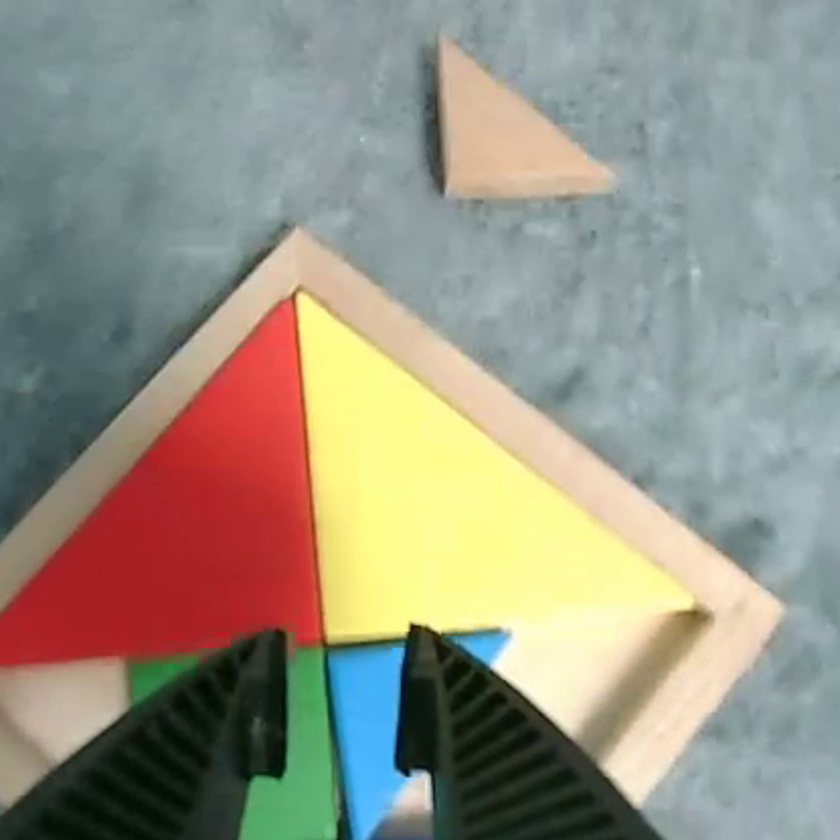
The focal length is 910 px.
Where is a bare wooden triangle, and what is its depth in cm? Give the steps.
Location: (498, 148)
Edges: (457, 197), (531, 106)
Span in the image = sqrt((531 - 457)^2 + (197 - 106)^2) = 117 px
True span: about 2.4 cm
Distance = focal length * true span / span in the image = 910 * 2.4 / 117 = 18.7 cm
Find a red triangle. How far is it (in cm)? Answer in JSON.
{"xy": [187, 537], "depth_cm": 17.0}
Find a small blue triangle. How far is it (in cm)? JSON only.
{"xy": [365, 762], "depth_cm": 16.3}
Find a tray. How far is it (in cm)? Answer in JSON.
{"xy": [731, 606], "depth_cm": 17.0}
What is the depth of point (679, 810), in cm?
17.1
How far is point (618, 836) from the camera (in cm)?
8.5
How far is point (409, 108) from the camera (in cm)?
19.6
